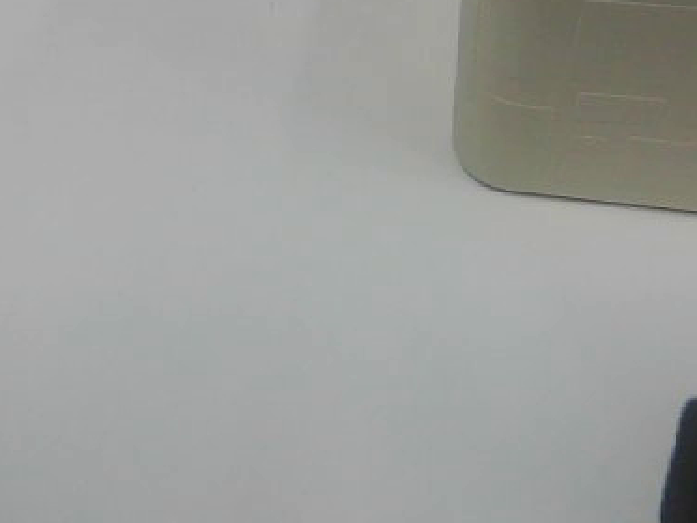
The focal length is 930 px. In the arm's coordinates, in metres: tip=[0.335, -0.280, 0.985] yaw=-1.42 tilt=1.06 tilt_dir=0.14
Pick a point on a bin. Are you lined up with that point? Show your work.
Bin: pixel (668, 51)
Spot straight below the gripper: below the picture
Gap right in the picture ≈ 0.151 m
Gap up in the picture ≈ 0.241 m
Picture right, in the arm's axes = (cos(yaw), sin(yaw)) = (cos(-1.42), sin(-1.42)) = (0.150, -0.989)
Picture up, in the arm's axes = (-sin(yaw), cos(yaw)) = (0.989, 0.150)
Move = gap right × picture right + gap up × picture up = 0.151 × (0.150, -0.989) + 0.241 × (0.989, 0.150) = (0.261, -0.113) m
New position = tip + move = (0.335, -0.280) + (0.261, -0.113) = (0.596, -0.393) m
Length of the move = √(0.261² + (-0.113)²) = 0.284 m
Lined up (within 0.02 m)? 0.284 ≥ 0.02, so no
